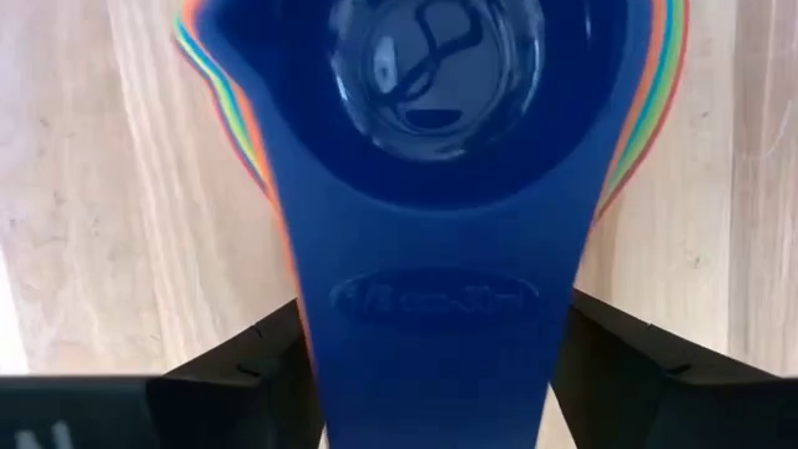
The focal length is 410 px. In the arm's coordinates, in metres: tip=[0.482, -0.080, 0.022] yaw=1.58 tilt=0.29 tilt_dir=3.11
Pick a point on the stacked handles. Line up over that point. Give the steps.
Stacked handles: pixel (437, 312)
Where the gripper would land: (439, 299)
Offset right in the image ≈ -0.005 m
Offset up in the image ≈ 0.009 m (measured in the arm's xy plane; from this camera angle, the point appears below the landing spot)
Image right, in the arm's axes = (cos(yaw), sin(yaw)) = (cos(1.58), sin(1.58)) = (-0.009, 1.000)
Image up, in the arm's axes = (-sin(yaw), cos(yaw)) = (-1.000, -0.009)
Move = offset right × image right + offset up × image up = -0.005 × (-0.009, 1.000) + 0.009 × (-1.000, -0.009) = (-0.009, -0.005) m
Target = tip + move = (0.482, -0.080) + (-0.009, -0.005) = (0.473, -0.085) m
Length of the move = √((-0.009)² + (-0.005)²) = 0.010 m
Lined up already (within 0.02 m)? 0.010 < 0.02, so yes
